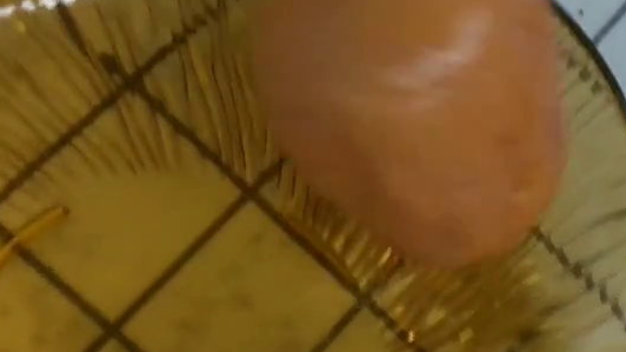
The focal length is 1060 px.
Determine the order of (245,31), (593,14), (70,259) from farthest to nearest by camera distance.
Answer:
(593,14) → (245,31) → (70,259)

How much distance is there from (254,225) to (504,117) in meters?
0.071

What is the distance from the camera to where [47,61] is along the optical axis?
0.868ft

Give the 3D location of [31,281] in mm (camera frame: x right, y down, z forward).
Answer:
(-65, 25, 255)

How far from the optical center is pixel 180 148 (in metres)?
0.271

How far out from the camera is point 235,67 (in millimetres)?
279

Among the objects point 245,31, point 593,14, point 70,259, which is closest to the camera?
point 70,259

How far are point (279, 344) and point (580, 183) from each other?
0.090 m

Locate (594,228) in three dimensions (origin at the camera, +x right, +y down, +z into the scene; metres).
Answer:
(0.075, 0.014, 0.277)

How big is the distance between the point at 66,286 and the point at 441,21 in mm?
108

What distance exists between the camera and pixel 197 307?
262 millimetres

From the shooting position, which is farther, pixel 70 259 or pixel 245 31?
pixel 245 31

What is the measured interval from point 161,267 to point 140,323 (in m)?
0.014

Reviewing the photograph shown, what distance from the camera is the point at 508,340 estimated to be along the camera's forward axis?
0.913 ft

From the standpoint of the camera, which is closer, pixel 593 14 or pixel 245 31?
pixel 245 31

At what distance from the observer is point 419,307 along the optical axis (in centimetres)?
27.6

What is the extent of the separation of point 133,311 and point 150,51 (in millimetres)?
66

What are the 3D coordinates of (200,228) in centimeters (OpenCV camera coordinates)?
(-2.8, 1.3, 26.7)

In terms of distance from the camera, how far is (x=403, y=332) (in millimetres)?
273

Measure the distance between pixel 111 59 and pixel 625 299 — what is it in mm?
145

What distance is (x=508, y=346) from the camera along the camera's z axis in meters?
0.278

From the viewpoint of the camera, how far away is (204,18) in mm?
279
